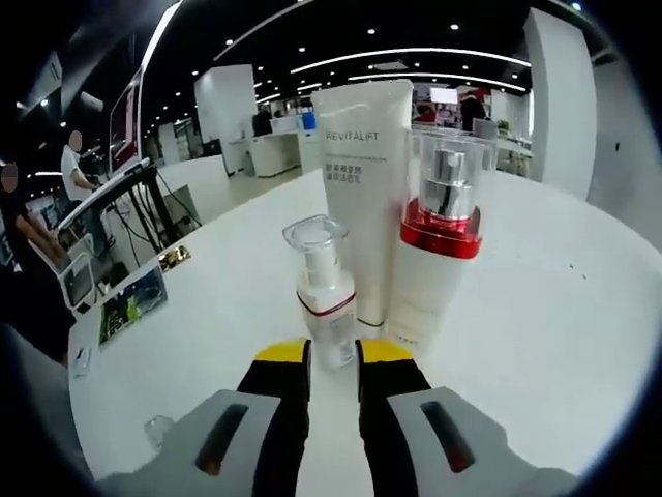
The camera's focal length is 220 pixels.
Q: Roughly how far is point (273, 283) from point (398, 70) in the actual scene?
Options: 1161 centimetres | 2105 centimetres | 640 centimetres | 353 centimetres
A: 640 centimetres
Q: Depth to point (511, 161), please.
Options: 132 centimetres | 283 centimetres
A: 283 centimetres
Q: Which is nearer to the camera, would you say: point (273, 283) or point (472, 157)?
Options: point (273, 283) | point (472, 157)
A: point (472, 157)
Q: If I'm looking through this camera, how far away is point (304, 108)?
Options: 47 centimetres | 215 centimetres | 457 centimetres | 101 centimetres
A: 457 centimetres
